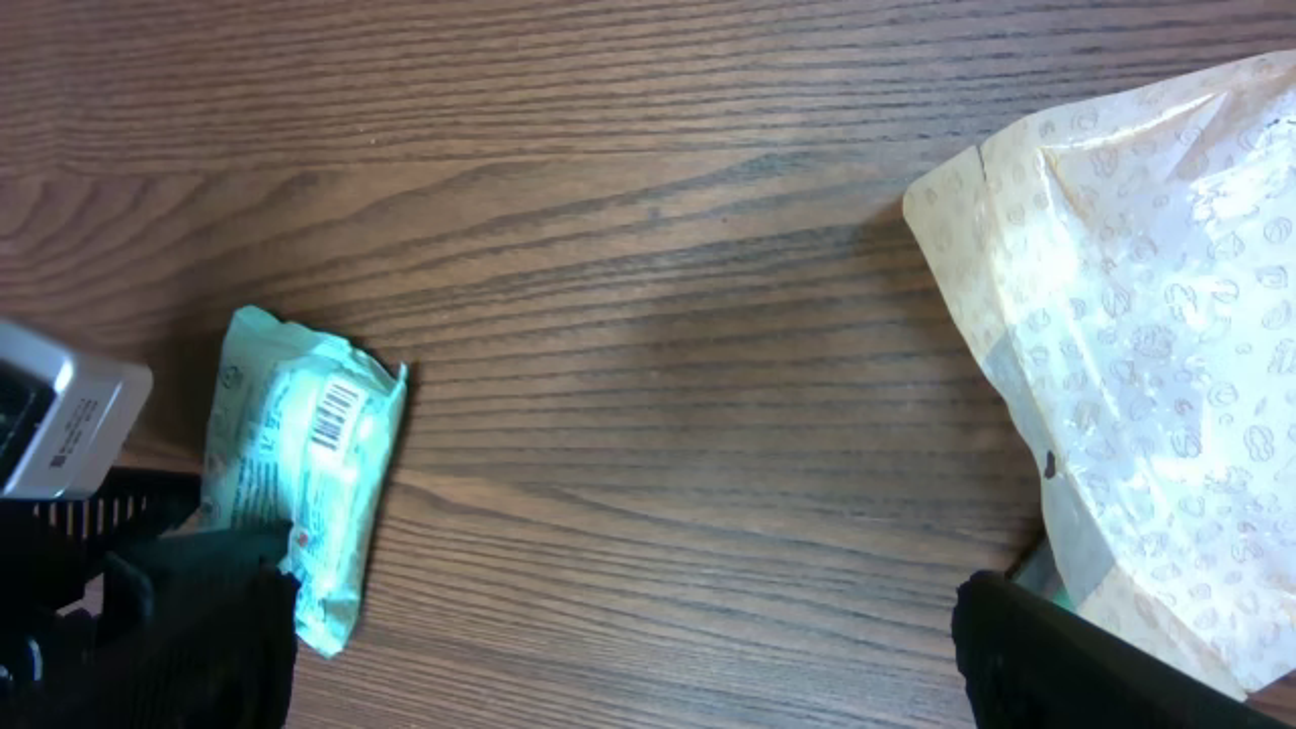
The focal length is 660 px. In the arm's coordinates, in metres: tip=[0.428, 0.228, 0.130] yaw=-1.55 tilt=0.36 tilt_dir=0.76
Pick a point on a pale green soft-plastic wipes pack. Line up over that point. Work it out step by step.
Pale green soft-plastic wipes pack: pixel (308, 403)
Going straight down, the gripper lands at: (743, 403)
Error right in the image ≈ -0.164 m
Error up in the image ≈ -0.007 m
Image right, in the arm's axes = (cos(yaw), sin(yaw)) = (cos(-1.55), sin(-1.55)) = (0.021, -1.000)
Image up, in the arm's axes = (-sin(yaw), cos(yaw)) = (1.000, 0.021)
Move = error right × image right + error up × image up = -0.164 × (0.021, -1.000) + (-0.007) × (1.000, 0.021) = (-0.010, 0.164) m
New position = tip + move = (0.428, 0.228) + (-0.010, 0.164) = (0.418, 0.392) m
Distance to move = √((-0.010)² + 0.164²) = 0.164 m
Lined up before the move (within 0.02 m)? 0.164 ≥ 0.02, so no
